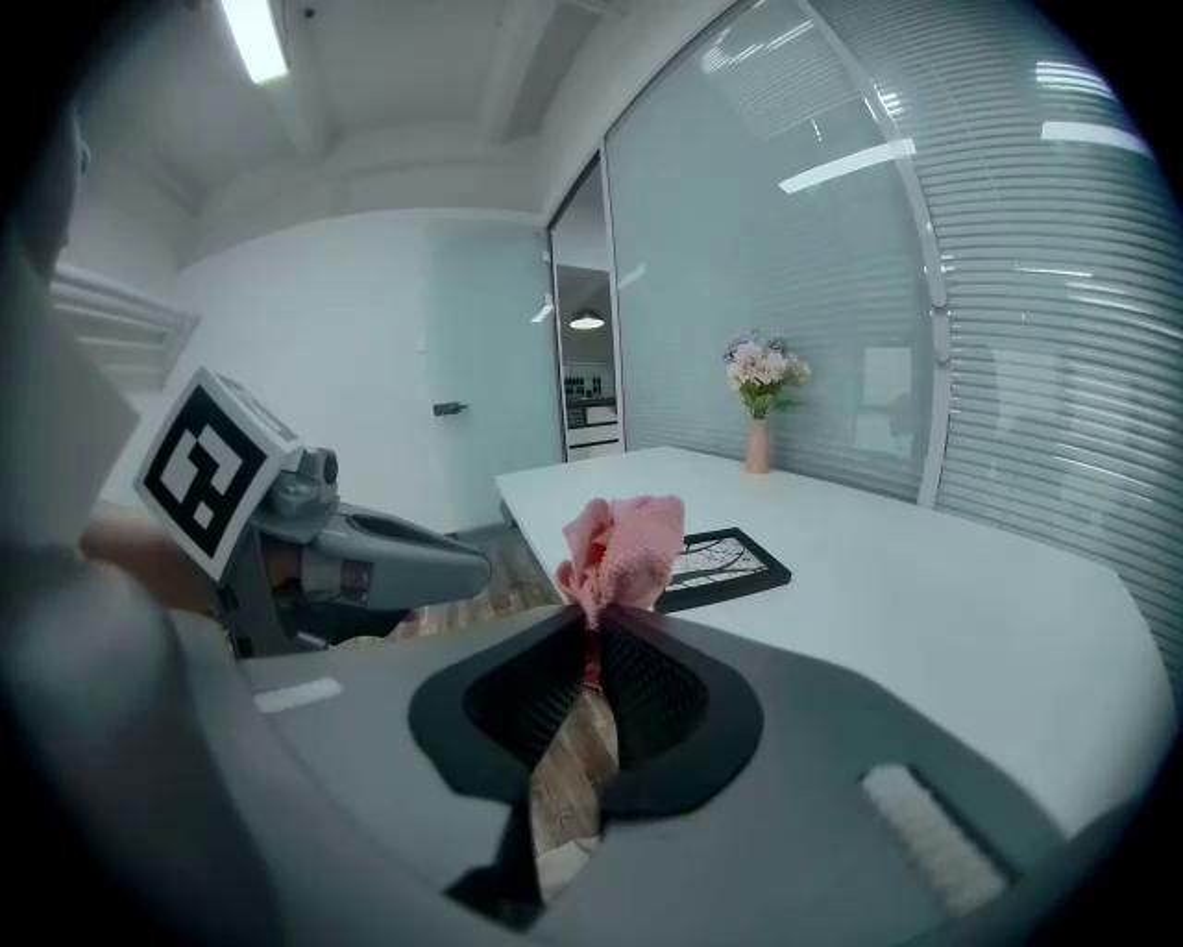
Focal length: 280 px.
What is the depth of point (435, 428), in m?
1.73
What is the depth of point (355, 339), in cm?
141.4
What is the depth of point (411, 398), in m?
1.64
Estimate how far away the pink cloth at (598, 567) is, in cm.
12.4
